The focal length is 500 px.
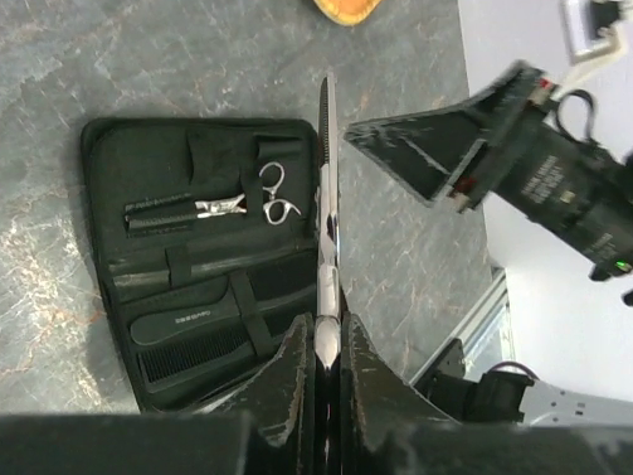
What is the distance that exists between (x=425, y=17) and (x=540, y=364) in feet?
2.171

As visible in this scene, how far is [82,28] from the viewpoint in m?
0.324

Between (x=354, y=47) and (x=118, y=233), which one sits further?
(x=354, y=47)

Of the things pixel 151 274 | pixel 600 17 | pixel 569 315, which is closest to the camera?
pixel 600 17

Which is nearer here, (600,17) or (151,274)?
(600,17)

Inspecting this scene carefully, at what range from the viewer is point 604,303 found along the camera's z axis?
0.793m

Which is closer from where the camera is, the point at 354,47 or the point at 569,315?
the point at 354,47

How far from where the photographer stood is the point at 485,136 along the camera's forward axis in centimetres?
29.1

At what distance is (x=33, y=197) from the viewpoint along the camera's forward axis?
0.307 meters

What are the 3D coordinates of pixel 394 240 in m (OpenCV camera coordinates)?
(0.097, 0.003, 0.611)

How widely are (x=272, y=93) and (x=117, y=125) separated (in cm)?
16.0

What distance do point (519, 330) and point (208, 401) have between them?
28.59 inches

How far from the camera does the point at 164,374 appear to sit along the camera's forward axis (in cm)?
34.5

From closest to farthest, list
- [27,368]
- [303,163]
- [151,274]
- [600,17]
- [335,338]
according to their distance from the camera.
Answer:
[335,338], [600,17], [27,368], [151,274], [303,163]

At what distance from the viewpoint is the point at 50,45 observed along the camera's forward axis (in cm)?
31.1

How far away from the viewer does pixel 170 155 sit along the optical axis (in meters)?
0.362

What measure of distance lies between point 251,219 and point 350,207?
0.153 m

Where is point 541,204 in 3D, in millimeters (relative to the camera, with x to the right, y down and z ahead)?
(146, -21, 313)

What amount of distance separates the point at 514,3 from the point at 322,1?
0.381m

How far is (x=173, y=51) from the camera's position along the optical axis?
0.374 metres

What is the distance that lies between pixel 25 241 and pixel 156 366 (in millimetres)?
116

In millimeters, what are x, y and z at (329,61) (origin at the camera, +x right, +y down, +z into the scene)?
(13, -178, 505)

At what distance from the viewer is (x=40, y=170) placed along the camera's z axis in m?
0.310
